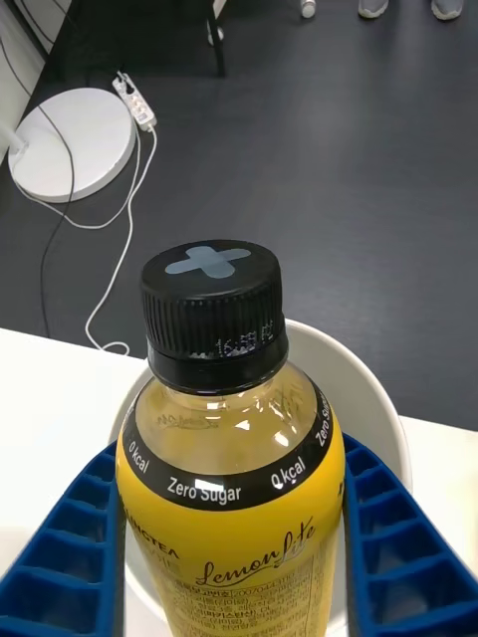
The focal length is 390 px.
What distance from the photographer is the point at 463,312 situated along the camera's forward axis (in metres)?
1.157

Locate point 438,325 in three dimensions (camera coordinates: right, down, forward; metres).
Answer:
(0.604, 0.013, 1.156)

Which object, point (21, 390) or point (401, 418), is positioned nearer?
point (401, 418)

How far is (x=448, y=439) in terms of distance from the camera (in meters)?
0.441

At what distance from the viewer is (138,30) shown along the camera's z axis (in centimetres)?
183.0

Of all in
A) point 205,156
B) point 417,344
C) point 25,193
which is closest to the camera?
point 417,344

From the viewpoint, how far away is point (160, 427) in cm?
10.6

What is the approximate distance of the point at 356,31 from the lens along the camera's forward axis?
1.590 m

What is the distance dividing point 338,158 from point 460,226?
0.479 meters

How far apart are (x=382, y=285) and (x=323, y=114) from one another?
2.403ft

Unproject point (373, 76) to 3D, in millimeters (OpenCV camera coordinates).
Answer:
(537, -952, 1500)

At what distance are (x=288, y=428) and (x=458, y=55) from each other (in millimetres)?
1901

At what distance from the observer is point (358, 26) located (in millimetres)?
1599

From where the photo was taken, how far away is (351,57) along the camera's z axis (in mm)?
1552

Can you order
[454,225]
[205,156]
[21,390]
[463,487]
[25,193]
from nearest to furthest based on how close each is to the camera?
[463,487]
[21,390]
[454,225]
[205,156]
[25,193]

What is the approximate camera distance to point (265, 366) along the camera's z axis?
9.7 cm

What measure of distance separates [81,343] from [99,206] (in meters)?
0.558

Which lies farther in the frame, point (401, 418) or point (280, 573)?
point (401, 418)

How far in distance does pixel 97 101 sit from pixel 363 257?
129.6cm

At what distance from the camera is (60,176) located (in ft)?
5.106

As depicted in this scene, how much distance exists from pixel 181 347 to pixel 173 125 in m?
1.723

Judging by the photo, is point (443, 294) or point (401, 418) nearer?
point (401, 418)

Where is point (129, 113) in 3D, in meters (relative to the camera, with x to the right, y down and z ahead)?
(-0.433, -0.856, 1.599)
